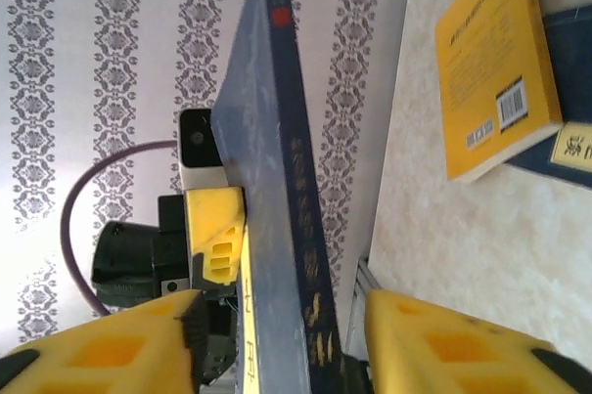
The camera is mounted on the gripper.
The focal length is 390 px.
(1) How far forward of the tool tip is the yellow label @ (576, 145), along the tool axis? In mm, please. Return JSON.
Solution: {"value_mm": 183}
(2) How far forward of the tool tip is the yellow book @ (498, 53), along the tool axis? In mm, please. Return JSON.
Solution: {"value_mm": 289}
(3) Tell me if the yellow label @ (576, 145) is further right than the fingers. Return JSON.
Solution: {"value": true}
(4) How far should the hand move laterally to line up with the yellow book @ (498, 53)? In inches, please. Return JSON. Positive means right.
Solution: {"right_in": 7.8}
